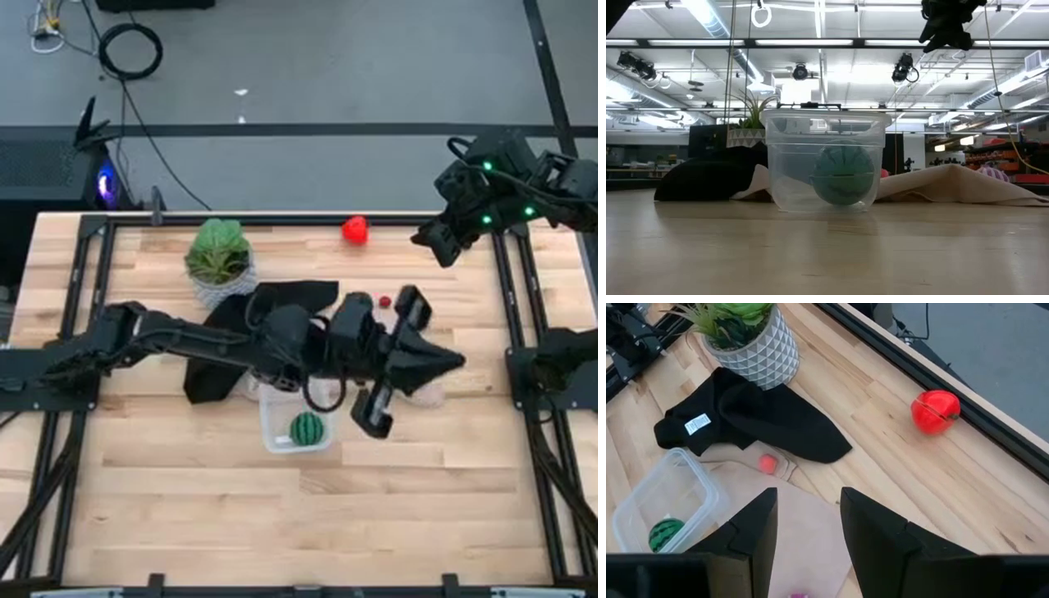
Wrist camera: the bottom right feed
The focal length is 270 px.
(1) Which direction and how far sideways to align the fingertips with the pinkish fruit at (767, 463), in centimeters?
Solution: Left by 4.6 cm.
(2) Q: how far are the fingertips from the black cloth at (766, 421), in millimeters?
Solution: 338 mm.
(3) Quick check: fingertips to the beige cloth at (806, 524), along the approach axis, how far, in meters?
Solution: 0.240 m.
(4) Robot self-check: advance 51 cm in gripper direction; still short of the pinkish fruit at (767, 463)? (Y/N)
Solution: N.
